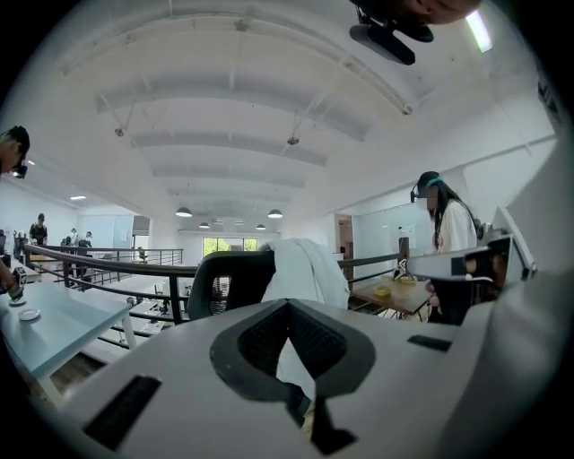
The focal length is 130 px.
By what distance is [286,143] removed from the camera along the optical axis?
3.21m

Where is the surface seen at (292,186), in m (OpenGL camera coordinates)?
(0.185, 1.645, -4.934)

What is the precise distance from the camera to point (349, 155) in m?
3.16

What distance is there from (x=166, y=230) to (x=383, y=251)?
847.4 centimetres

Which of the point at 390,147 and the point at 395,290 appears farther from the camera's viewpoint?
the point at 390,147

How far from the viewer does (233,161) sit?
3726mm

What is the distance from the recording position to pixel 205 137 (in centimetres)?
275.2

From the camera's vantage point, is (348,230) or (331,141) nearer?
(331,141)

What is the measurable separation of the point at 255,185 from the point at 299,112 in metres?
3.15

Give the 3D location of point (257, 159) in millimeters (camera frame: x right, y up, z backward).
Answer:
(-895, 2111, -3717)

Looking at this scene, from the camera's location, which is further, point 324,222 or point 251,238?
point 251,238

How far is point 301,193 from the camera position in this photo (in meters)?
5.52

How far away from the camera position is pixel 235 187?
493.5 cm

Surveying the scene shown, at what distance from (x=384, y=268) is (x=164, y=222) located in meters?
8.24

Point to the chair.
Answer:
(229,280)

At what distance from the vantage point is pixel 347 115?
7.096 feet

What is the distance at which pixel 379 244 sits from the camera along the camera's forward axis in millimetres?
4097

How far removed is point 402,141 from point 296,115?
2.13 meters
